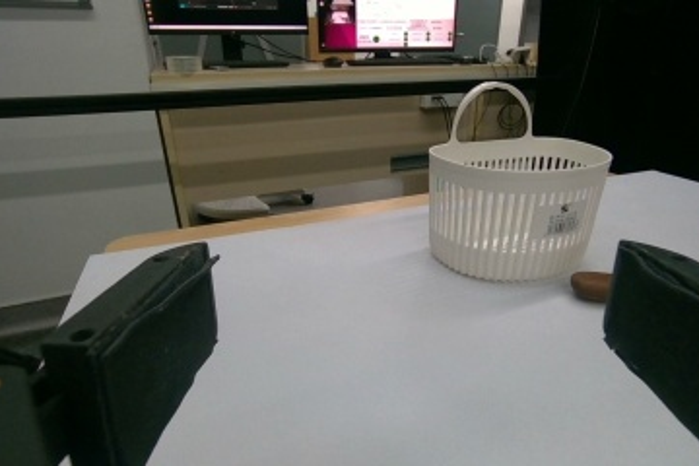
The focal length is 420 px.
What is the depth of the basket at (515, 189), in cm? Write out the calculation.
True size ~ 14.0 cm
Opposite edges: (430, 163), (595, 209)
Size in pixels = sqrt((595 - 430)**2 + (209 - 163)**2) = 171 px
Distance from the camera = focal length * true size / size in pixels = 420 * 14.0 / 171 = 34.4 cm
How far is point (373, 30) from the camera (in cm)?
175.7
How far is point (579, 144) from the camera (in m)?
0.408
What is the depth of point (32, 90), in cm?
111.6
